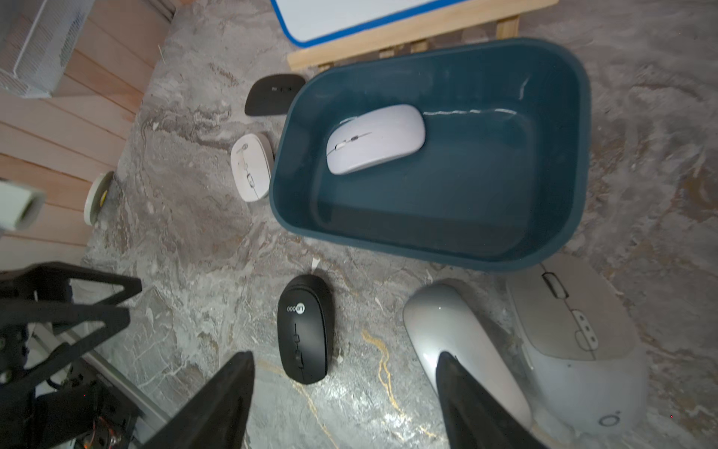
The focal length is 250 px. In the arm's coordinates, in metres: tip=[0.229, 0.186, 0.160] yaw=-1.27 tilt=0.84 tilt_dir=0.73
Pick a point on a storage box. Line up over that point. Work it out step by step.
Storage box: at (408, 249)
Where the gripper would land: (413, 329)
Gap right in the picture ~ 0.008 m
Gap up in the picture ~ 0.056 m
Picture right, in the arm's axes = (cos(yaw), sin(yaw)) = (cos(-1.27), sin(-1.27)) = (0.296, -0.955)
Picture up, in the arm's axes = (-sin(yaw), cos(yaw)) = (0.955, 0.296)
Move = gap right * picture right + gap up * picture up = 0.008 * (0.296, -0.955) + 0.056 * (0.955, 0.296) = (0.056, 0.009) m
Target = tip + move = (0.229, 0.186) + (0.056, 0.009) = (0.285, 0.195) m
Distance to move = sqrt(0.056**2 + 0.009**2) = 0.057 m
Lined up to begin with (within 0.02 m)? 0.057 >= 0.02, so no
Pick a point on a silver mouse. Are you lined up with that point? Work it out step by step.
Silver mouse: at (447, 323)
Where the gripper would land: (413, 329)
Gap right in the picture ~ 0.028 m
Gap up in the picture ~ 0.006 m
Picture right, in the arm's axes = (cos(yaw), sin(yaw)) = (cos(-1.27), sin(-1.27)) = (0.296, -0.955)
Picture up, in the arm's axes = (-sin(yaw), cos(yaw)) = (0.955, 0.296)
Move = gap right * picture right + gap up * picture up = 0.028 * (0.296, -0.955) + 0.006 * (0.955, 0.296) = (0.014, -0.025) m
Target = tip + move = (0.229, 0.186) + (0.014, -0.025) = (0.243, 0.161) m
Distance to move = sqrt(0.014**2 + (-0.025)**2) = 0.029 m
Lined up (within 0.02 m)? 0.029 >= 0.02, so no
